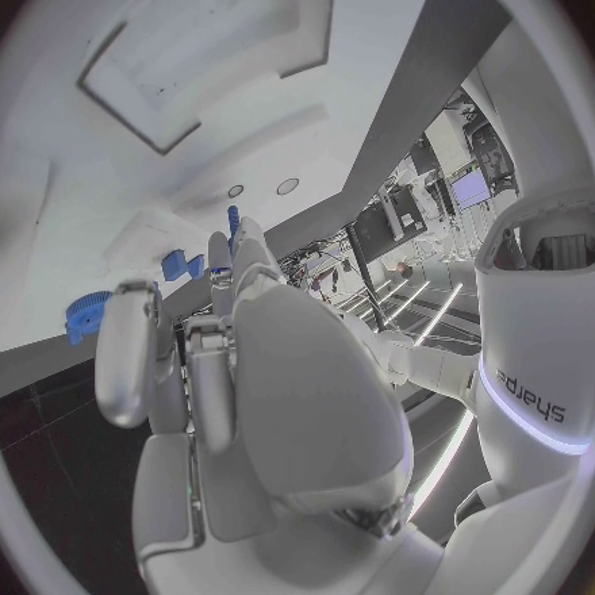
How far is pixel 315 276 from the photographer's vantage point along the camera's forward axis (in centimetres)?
104.3

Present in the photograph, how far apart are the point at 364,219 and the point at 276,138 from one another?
51.91 inches

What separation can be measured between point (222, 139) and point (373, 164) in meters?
0.22

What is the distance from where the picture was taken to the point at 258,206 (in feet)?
0.54

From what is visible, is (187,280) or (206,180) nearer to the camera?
(206,180)

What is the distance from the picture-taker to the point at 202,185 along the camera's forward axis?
0.10m

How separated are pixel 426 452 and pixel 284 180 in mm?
3490

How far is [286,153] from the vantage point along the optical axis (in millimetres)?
112

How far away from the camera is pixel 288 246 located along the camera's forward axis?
1.573 ft

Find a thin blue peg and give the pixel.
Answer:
(231, 221)

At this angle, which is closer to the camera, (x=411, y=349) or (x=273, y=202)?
(x=273, y=202)

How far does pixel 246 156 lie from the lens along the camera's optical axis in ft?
0.31

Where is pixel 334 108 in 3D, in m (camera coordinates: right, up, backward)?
(0.025, 0.096, -0.091)

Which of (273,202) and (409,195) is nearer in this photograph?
(273,202)

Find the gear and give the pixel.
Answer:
(85, 317)

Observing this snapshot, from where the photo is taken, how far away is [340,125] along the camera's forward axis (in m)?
0.11

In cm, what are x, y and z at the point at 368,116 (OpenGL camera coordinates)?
(5.7, 11.4, -11.1)

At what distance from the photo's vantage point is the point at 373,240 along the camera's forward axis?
4.094 ft

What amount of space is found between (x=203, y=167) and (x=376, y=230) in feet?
4.45

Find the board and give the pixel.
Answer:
[200,58]
